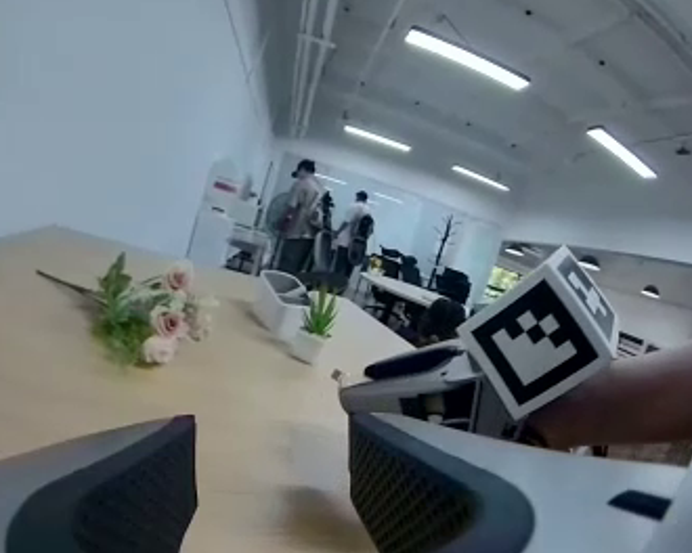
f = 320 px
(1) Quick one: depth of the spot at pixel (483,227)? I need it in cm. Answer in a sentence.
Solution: The distance from the camera to the spot at pixel (483,227) is 517.9 cm.
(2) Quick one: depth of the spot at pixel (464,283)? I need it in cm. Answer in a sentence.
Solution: The distance from the camera to the spot at pixel (464,283) is 417.9 cm.
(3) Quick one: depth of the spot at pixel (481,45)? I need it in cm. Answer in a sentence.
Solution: The distance from the camera to the spot at pixel (481,45) is 326.7 cm.
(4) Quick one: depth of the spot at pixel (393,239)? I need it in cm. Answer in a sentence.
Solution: The distance from the camera to the spot at pixel (393,239) is 486.9 cm.
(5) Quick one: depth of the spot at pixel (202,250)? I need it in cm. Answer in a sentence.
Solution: The distance from the camera to the spot at pixel (202,250) is 254.1 cm.
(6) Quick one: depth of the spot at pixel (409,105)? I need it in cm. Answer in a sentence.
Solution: The distance from the camera to the spot at pixel (409,105) is 493.7 cm.
